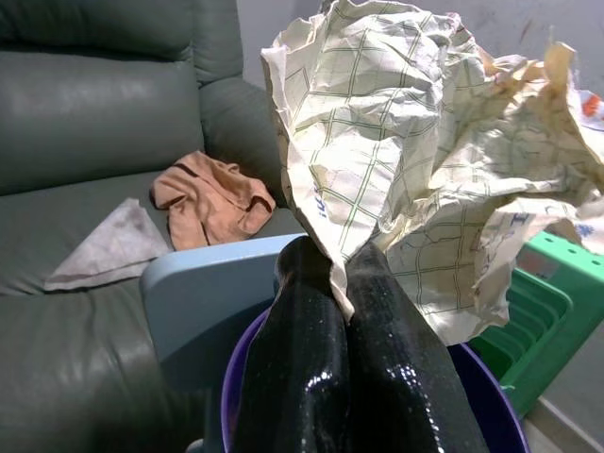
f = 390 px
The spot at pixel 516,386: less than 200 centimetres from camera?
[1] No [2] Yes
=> 2
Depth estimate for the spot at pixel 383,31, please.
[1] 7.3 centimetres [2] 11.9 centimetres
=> 2
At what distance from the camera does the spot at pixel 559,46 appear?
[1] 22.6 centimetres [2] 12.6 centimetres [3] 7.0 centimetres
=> 2
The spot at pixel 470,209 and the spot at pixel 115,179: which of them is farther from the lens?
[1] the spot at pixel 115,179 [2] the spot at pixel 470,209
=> 1
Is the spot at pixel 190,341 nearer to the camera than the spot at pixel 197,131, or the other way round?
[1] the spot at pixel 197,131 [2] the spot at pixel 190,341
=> 2
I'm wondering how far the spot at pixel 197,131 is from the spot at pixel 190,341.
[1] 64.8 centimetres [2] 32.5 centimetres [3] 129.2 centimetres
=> 1
